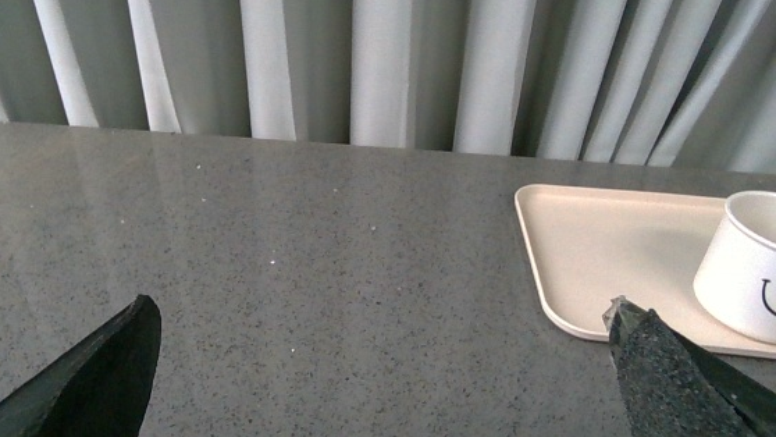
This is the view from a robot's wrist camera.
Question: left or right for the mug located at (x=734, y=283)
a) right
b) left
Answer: a

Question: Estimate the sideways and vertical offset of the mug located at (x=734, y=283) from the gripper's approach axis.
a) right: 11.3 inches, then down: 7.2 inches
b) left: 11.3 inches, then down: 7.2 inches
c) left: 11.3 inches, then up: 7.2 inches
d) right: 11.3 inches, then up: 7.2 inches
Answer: a

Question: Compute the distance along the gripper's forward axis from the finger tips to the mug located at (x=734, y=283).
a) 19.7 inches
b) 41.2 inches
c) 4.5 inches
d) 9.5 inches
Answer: d

